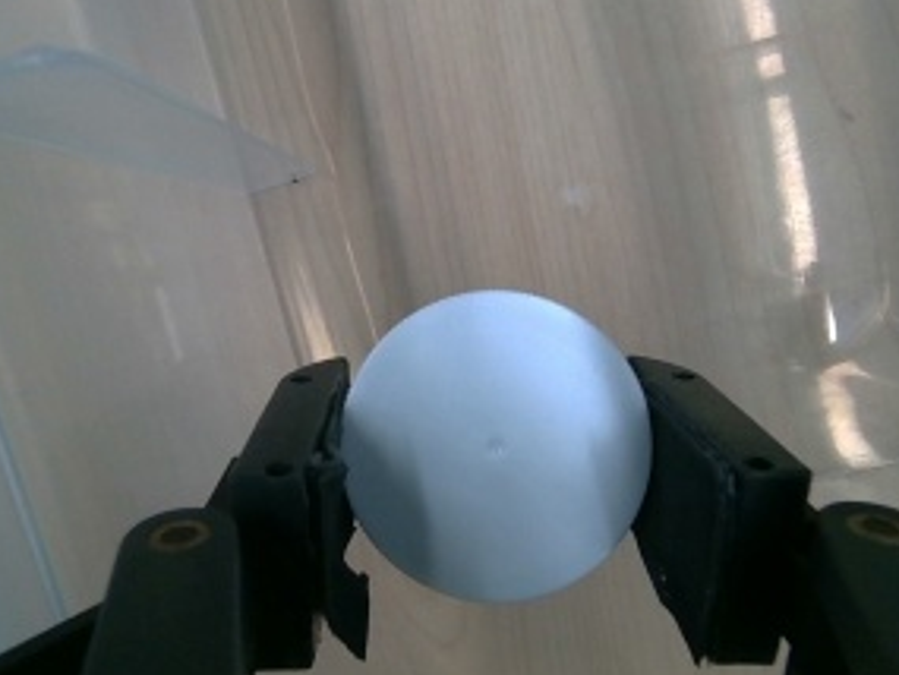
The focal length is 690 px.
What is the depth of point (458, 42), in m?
0.14
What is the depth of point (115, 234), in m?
0.15
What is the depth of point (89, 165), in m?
0.15
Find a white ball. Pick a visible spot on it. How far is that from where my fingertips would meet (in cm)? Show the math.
Where the fingertips would meet: at (481, 403), depth: about 11.2 cm
White ball: at (496, 443), depth: about 8.7 cm
Forward = object depth - fingertip depth = 8.7 - 11.2 = -2.5 cm
Right of the fingertips: about 0.0 cm
Down from the fingertips: about 0.4 cm
Straight-line distance = sqrt(forward^2 + right^2 + down^2) = sqrt((-2.5)^2 + 0.0^2 + 0.4^2) = 2.5 cm
